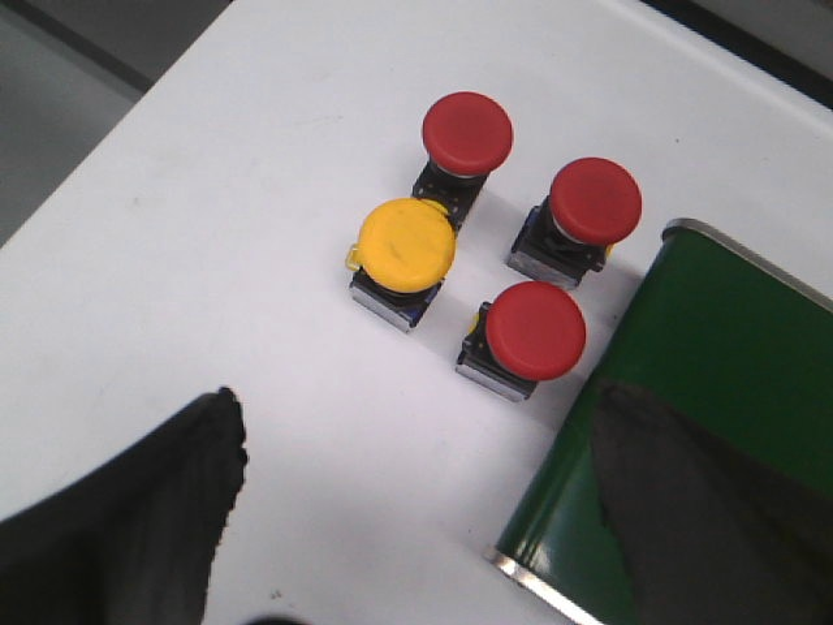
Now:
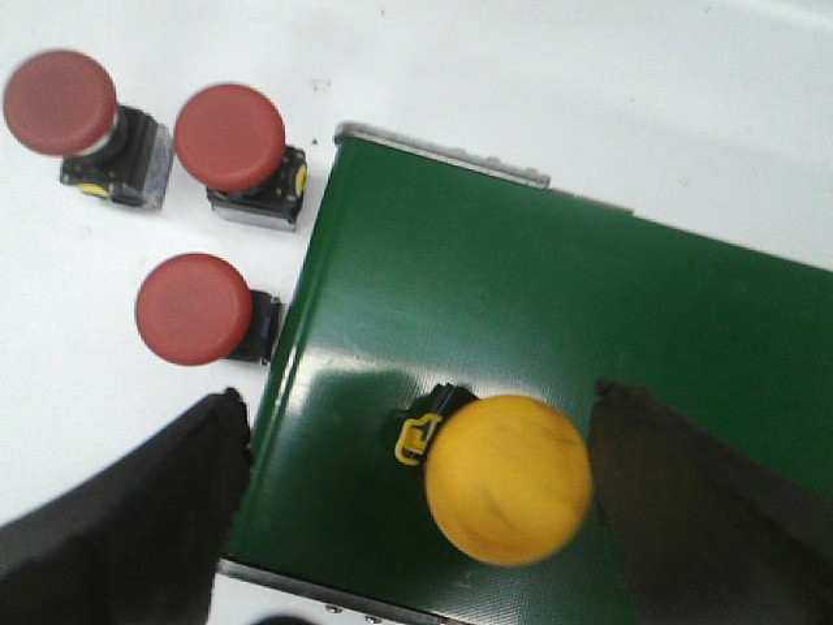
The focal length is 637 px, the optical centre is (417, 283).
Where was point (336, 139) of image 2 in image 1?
[667, 231]
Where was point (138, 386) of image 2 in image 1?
[401, 383]
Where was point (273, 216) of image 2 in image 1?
[568, 274]
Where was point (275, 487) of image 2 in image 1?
[574, 509]
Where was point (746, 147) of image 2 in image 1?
out of view
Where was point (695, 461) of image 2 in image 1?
on the gripper
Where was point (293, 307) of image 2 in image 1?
[612, 357]
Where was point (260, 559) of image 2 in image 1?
[550, 569]
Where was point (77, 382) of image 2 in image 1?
[352, 362]
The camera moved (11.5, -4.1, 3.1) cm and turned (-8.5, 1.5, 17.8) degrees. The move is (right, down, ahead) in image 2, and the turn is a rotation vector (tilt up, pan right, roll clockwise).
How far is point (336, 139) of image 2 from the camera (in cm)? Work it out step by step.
In image 1: (667, 231)
Lens distortion: small
Without the rotation = (667, 231) rotated by (8.5, -1.5, -17.8) degrees = (613, 62)
Parallax in x = 613 − 336 = 277 px
Pixels from centre = 613 − 417 = 196 px
Depth = (focal length × move right − pixels from centre × move ahead) / parallax = (637 × 11.5 − 196 × 3.1) / 277 = (7325.5 − 607.6) / 277 = 6717.9 / 277 = 24.3 cm
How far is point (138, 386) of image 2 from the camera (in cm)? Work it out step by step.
In image 1: (401, 383)
Lens distortion: small
Without the rotation = (401, 383) rotated by (8.5, -1.5, -17.8) degrees = (401, 292)
Parallax in x = 401 − 138 = 263 px
Pixels from centre = 401 − 417 = -16 px
Depth = (focal length × move right − pixels from centre × move ahead) / parallax = (637 × 11.5 − (-16) × 3.1) / 263 = (7325.5 − (-49.6)) / 263 = 7375.1 / 263 = 28.0 cm
